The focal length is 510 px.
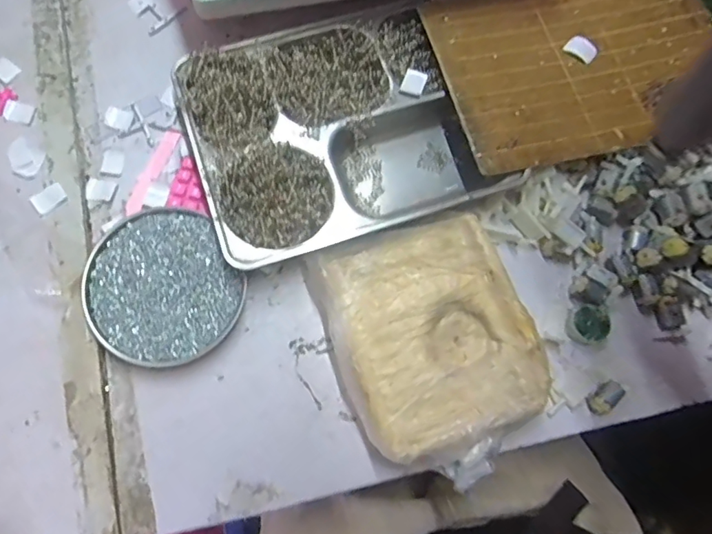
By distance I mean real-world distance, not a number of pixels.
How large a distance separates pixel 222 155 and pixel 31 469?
0.987 feet

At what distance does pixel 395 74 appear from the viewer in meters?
0.49

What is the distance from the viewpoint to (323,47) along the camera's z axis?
482 mm

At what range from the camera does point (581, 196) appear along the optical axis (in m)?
0.51

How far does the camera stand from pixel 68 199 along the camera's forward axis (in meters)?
0.45

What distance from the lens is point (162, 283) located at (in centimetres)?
43.3

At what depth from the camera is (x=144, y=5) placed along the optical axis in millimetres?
508

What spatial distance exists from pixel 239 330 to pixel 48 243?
7.45 inches

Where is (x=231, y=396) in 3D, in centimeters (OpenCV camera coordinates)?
(-10.8, 11.0, 43.4)

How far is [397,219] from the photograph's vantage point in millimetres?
462

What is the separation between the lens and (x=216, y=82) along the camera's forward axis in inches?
17.35

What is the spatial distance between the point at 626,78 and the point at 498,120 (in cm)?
14.6

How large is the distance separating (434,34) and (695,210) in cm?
28.6

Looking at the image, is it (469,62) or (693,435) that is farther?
(693,435)

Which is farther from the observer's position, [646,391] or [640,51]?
[640,51]

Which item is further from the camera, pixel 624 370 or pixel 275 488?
pixel 624 370

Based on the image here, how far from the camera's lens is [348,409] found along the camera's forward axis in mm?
442

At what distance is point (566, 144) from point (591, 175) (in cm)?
5.5

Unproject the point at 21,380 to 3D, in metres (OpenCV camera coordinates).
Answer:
(-0.282, 0.096, 0.411)

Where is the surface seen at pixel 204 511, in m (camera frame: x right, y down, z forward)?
(-0.122, 0.196, 0.408)

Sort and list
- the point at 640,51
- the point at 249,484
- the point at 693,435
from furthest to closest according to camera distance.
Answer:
the point at 693,435 → the point at 640,51 → the point at 249,484

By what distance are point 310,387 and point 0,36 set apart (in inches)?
18.27

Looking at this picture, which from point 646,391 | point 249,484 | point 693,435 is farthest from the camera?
point 693,435
